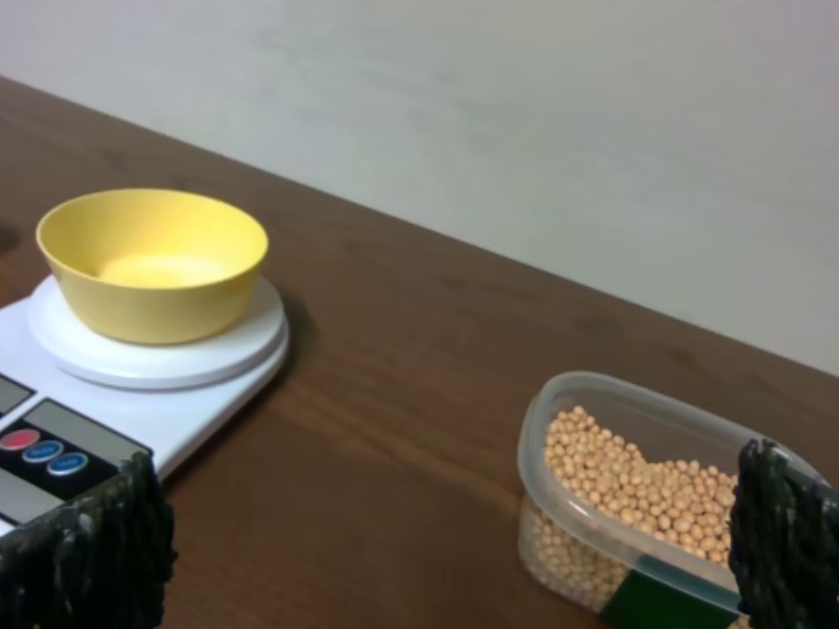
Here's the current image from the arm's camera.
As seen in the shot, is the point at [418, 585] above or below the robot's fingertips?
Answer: below
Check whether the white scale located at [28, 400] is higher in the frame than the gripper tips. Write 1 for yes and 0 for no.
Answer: 1
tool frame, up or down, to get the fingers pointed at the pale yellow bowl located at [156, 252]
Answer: down
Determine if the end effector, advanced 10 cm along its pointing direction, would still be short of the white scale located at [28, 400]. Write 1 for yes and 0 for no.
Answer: 1
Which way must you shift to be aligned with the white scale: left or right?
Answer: left
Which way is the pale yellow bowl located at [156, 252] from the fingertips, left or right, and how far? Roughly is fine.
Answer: left 18 cm
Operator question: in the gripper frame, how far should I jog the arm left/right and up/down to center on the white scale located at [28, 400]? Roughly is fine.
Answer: left 21 cm, down 9 cm
